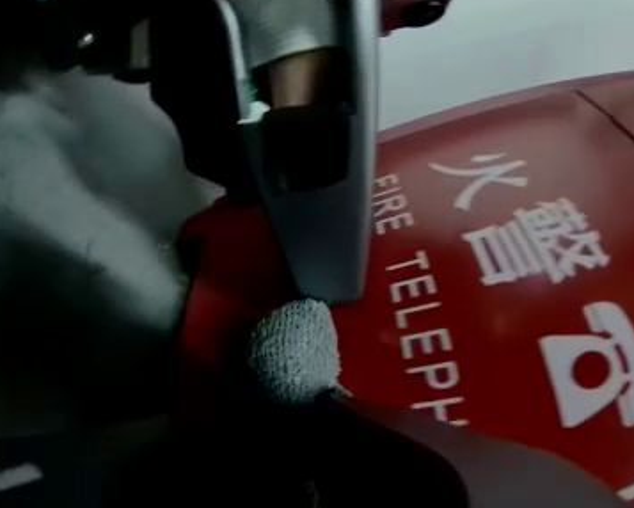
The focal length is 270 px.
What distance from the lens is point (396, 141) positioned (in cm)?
18.1

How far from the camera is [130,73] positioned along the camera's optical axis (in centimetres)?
6.8

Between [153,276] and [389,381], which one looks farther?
[153,276]

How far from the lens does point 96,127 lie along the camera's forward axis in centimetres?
16.8

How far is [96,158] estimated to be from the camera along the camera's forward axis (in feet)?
0.542

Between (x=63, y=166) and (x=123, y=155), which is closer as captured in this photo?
(x=63, y=166)

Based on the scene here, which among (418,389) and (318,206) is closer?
(318,206)

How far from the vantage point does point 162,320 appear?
7.10 inches

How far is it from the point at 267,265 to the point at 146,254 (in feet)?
0.350

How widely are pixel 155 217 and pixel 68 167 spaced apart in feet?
0.267

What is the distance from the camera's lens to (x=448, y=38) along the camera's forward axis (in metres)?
0.342

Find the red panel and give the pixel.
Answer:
(586, 295)

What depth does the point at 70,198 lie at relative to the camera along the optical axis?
139 mm

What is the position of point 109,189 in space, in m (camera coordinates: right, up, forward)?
(-0.159, 0.052, 0.172)

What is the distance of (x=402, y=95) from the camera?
1.296 ft

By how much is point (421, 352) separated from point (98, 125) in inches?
10.71

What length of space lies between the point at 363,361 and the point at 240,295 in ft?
0.278

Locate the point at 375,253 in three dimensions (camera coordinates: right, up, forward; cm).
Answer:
(3.0, 0.1, 13.6)
